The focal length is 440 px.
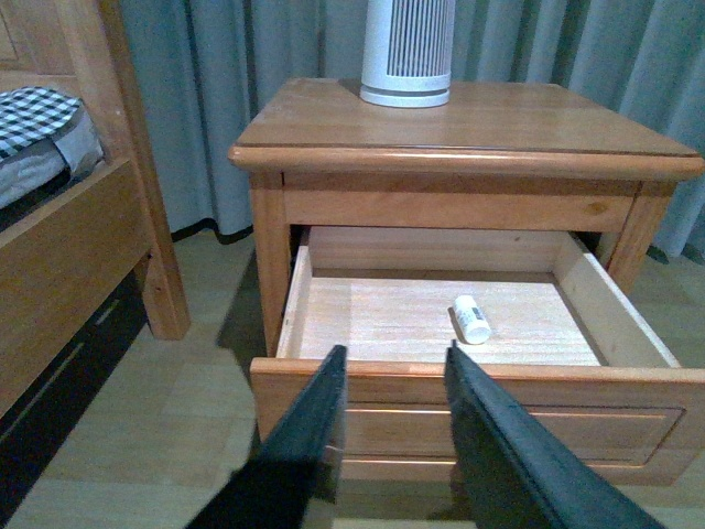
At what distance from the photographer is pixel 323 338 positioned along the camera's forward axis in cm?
50.0

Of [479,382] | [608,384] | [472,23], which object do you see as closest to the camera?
[479,382]

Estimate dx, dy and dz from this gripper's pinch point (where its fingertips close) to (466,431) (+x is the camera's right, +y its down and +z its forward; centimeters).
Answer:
(1.4, 1.1, -1.3)

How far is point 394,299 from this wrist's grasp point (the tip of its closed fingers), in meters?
0.46

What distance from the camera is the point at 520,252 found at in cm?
58.7

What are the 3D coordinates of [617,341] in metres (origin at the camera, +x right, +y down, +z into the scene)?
(0.268, 0.071, 0.440)

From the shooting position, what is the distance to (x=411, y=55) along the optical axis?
571mm

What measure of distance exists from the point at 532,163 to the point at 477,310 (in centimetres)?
16.8

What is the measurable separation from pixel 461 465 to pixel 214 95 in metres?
1.02

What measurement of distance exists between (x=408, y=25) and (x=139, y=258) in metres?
0.53

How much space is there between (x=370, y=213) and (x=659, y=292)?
2.800ft

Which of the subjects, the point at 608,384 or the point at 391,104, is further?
the point at 391,104

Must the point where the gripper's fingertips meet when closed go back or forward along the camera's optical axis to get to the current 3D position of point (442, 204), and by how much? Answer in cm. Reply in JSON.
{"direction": "forward", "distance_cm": 38.7}

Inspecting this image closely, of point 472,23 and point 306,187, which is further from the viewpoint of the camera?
point 472,23

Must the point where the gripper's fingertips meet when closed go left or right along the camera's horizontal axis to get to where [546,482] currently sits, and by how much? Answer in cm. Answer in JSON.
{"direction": "right", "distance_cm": 1.9}

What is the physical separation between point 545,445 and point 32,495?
744 millimetres

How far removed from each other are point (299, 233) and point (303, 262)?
0.228 ft

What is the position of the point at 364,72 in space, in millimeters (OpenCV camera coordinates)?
(17, -283, 623)

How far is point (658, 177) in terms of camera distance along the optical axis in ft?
1.49

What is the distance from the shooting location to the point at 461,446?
0.09 metres

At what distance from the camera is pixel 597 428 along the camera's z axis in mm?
335

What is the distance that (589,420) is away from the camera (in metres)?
0.33

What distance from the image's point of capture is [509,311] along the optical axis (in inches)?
21.22

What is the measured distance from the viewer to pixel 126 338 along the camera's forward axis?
2.737 feet

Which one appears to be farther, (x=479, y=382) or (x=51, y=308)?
(x=51, y=308)

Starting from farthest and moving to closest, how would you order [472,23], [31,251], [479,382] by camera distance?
[472,23] → [31,251] → [479,382]

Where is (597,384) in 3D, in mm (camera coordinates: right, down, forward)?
(175, 81, 312)
